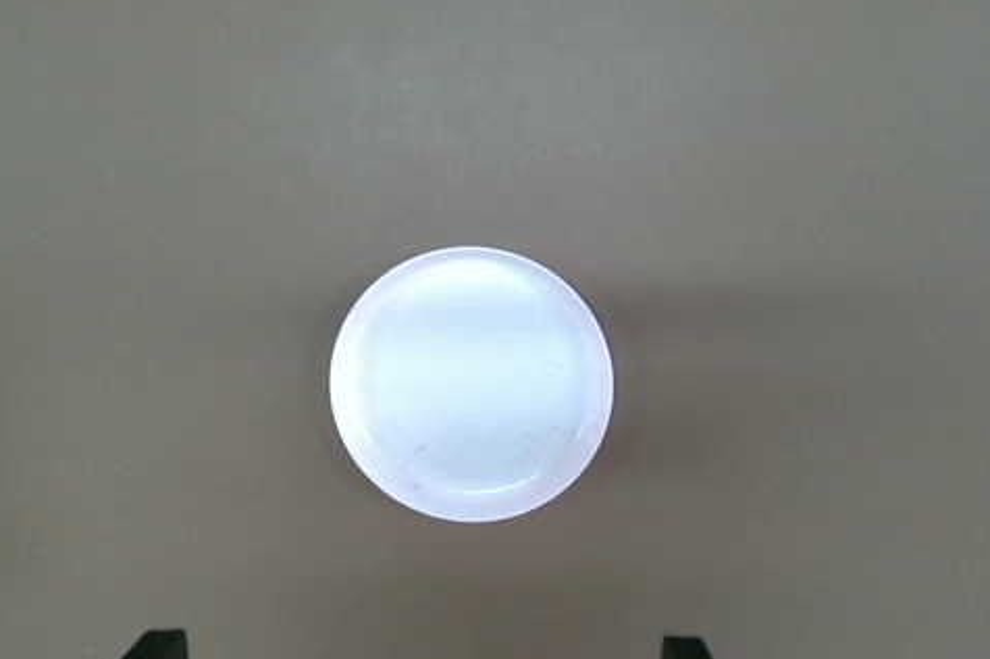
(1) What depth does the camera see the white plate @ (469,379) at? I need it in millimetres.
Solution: 539 millimetres
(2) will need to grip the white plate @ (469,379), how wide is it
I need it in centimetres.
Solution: 18.5 centimetres
